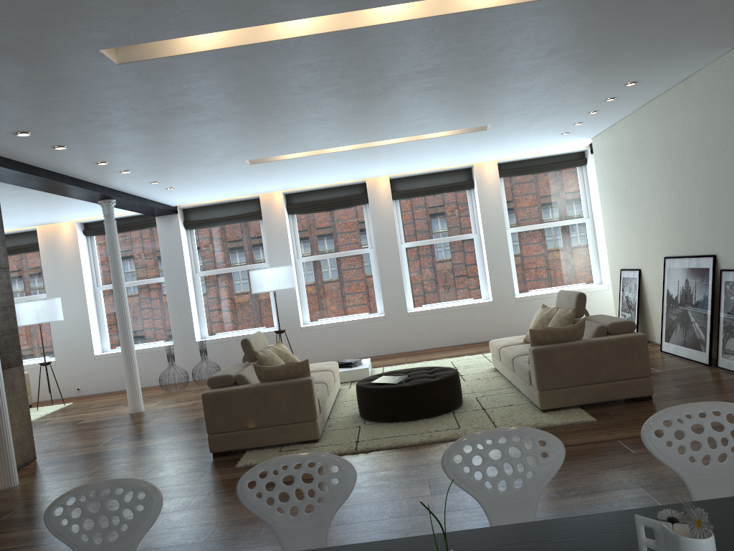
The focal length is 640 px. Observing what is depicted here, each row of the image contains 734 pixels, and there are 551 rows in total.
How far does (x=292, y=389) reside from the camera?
18.5ft

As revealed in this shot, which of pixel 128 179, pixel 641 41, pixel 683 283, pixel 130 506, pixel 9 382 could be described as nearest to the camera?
pixel 130 506

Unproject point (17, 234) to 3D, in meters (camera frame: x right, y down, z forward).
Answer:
(-6.22, -0.73, 11.31)

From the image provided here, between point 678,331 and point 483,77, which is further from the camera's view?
point 678,331

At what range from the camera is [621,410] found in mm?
5387

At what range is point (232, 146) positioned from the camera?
688cm

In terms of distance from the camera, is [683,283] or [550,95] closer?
[550,95]

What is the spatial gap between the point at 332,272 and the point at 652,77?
6.23 metres

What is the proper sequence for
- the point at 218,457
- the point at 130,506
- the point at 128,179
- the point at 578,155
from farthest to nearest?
the point at 578,155
the point at 128,179
the point at 218,457
the point at 130,506

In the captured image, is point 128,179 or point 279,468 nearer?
point 279,468

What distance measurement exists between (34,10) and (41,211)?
6.89 meters

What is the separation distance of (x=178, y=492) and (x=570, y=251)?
823cm

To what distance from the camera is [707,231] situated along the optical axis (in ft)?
21.8

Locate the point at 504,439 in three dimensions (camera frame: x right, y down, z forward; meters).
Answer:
(1.09, 1.29, 5.01)

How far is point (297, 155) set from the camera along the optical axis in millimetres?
7991

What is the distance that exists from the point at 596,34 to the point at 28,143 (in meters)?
4.84

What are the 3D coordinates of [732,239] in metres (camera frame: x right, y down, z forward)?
(3.56, -0.35, 6.19)

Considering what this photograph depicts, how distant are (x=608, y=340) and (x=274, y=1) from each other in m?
3.91

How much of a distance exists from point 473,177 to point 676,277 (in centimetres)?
434

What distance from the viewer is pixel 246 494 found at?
225cm

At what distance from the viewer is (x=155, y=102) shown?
4.98m

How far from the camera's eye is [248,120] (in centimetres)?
588

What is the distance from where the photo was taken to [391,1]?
370cm
